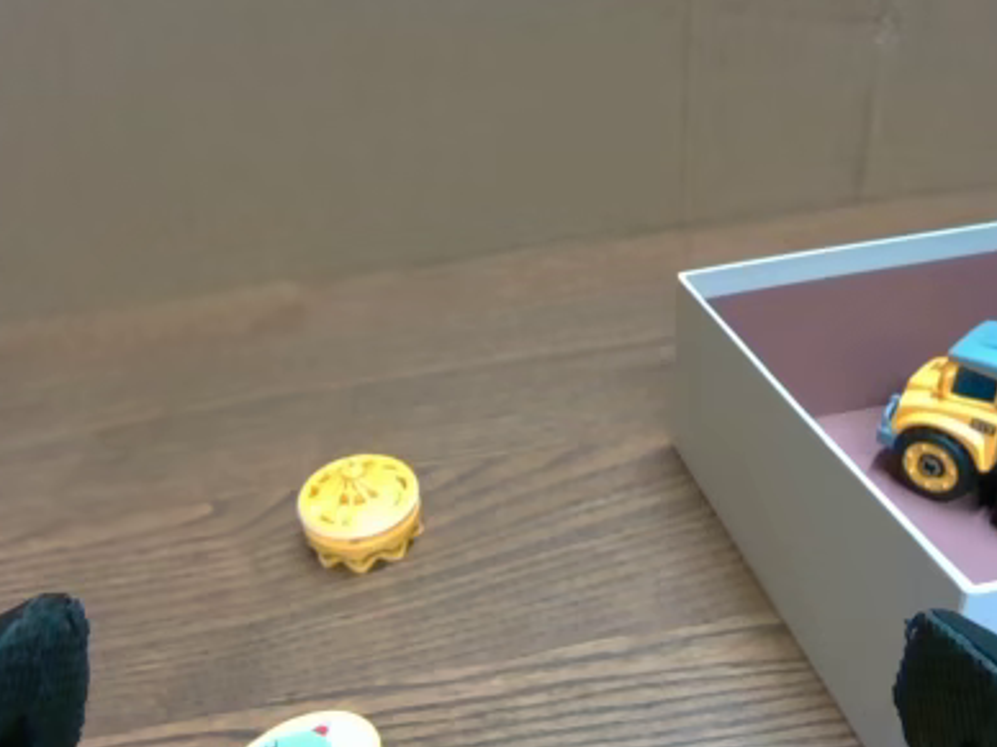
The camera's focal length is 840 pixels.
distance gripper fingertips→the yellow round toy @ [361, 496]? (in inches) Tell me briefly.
Approximately 10.3 inches.
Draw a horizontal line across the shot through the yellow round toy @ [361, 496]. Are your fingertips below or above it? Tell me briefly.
The fingertips appear below the yellow round toy @ [361, 496] in the shot.
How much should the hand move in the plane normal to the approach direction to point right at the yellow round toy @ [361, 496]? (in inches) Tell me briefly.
The gripper should go 2.2 inches left and 5.4 inches down.
